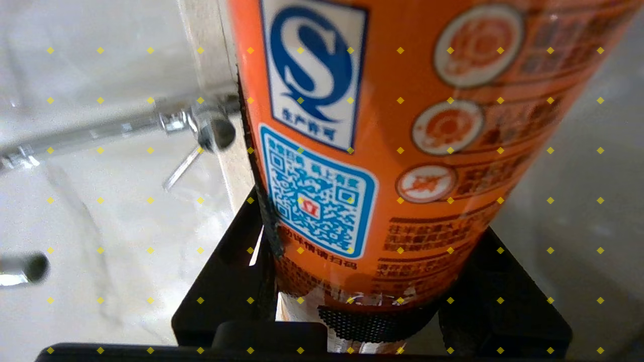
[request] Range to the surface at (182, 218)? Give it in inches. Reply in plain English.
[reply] Approximately 22.6 inches.
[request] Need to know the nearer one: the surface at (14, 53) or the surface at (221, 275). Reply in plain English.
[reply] The surface at (221, 275) is the nearer one.
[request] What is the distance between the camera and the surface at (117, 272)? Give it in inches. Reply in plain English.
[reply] Maybe 22.4 inches.
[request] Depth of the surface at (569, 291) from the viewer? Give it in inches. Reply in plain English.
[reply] The depth is 14.7 inches.
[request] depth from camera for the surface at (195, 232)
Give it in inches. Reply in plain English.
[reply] The depth is 23.9 inches.
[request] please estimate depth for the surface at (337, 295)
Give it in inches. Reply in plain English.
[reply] The surface at (337, 295) sits about 3.2 inches away.
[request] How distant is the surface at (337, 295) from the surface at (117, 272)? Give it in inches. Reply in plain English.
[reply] It's about 24.5 inches.
